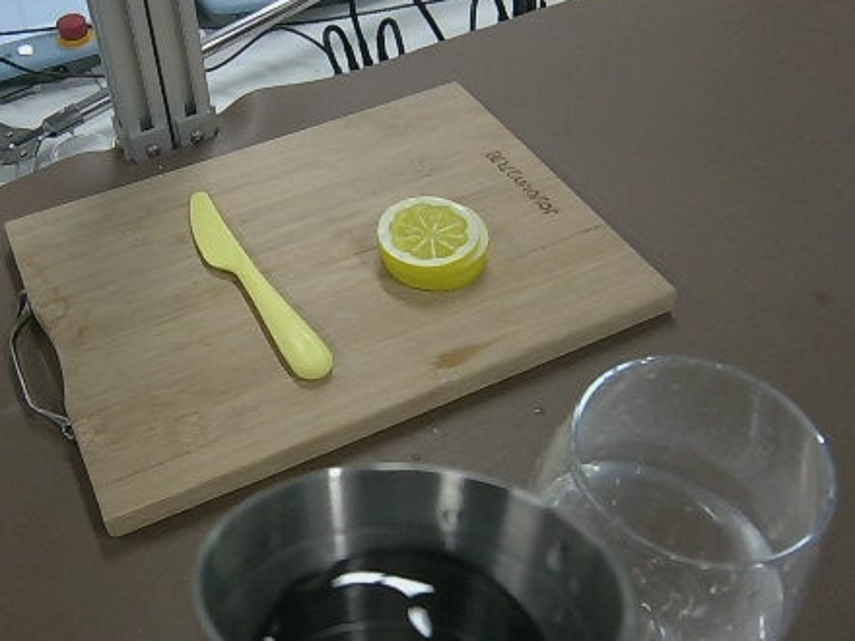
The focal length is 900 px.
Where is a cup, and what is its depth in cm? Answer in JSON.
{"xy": [410, 624], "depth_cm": 24.9}
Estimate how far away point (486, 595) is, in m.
0.248
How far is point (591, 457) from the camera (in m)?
0.246
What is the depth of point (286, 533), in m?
0.252
